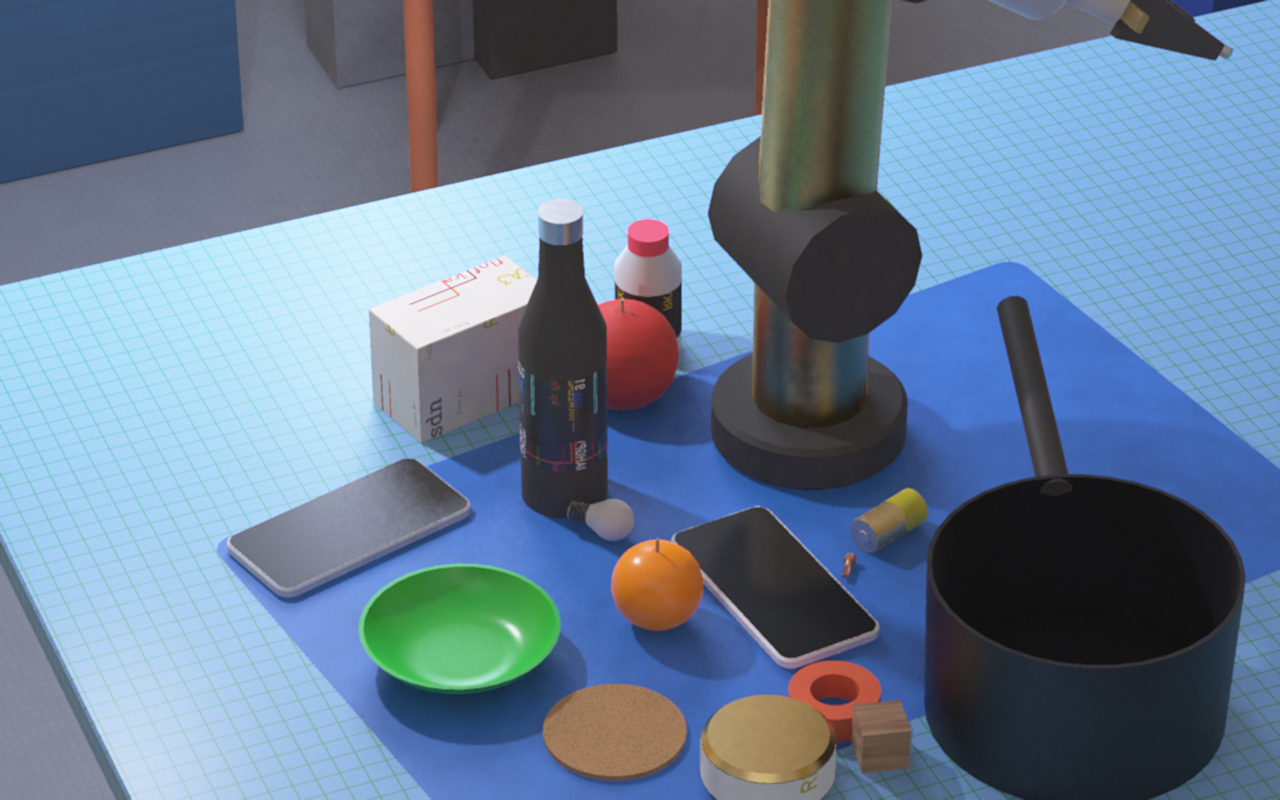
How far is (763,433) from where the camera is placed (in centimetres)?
284.2

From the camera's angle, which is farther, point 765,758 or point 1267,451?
point 1267,451

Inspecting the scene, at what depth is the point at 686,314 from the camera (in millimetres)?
3024

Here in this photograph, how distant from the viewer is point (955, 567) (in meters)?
2.659

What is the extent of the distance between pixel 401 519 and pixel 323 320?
0.263 m

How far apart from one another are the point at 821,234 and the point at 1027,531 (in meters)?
0.240

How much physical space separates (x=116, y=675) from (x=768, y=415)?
49.5cm

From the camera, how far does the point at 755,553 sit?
9.104 feet

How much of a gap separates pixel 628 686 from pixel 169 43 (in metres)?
1.934

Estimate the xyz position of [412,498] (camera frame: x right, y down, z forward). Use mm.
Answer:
(-156, 68, 2826)

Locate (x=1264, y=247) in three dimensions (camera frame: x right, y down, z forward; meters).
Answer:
(0.470, -0.115, 3.097)

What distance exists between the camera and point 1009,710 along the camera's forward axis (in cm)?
254.5

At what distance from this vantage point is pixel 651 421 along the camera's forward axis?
2.914m

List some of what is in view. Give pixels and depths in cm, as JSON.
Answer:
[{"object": "bottle", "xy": [562, 373], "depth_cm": 275.1}, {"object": "bolt", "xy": [849, 563], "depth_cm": 276.9}]

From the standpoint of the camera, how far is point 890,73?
183.04 inches

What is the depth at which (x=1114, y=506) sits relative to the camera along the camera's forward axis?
105.26 inches

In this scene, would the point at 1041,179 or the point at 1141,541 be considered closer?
the point at 1141,541

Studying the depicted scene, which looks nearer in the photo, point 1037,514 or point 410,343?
point 1037,514
